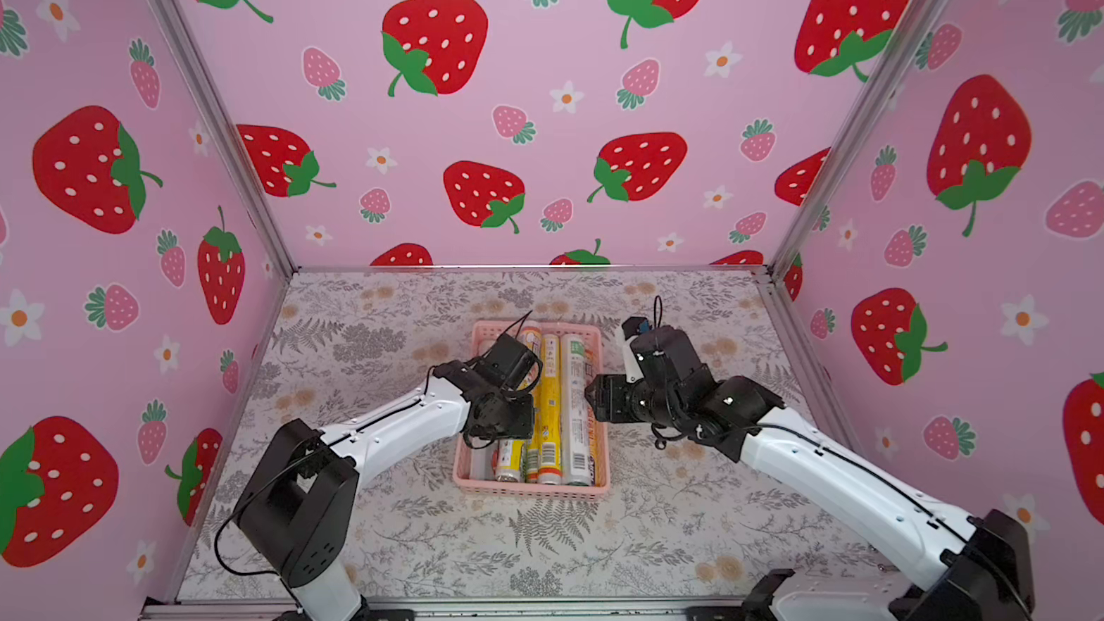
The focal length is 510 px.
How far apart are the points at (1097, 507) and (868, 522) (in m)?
0.381
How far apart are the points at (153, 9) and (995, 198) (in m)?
1.264
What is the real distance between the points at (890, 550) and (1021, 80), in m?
0.706
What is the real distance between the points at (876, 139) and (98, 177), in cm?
128.4
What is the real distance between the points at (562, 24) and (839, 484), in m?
0.777
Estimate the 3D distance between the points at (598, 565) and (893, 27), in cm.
101.2
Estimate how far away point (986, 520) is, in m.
0.425
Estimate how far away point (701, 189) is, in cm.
111.7
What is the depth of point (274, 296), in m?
1.227
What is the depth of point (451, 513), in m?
0.874
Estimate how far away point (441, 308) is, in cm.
116.4
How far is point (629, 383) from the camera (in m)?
0.712
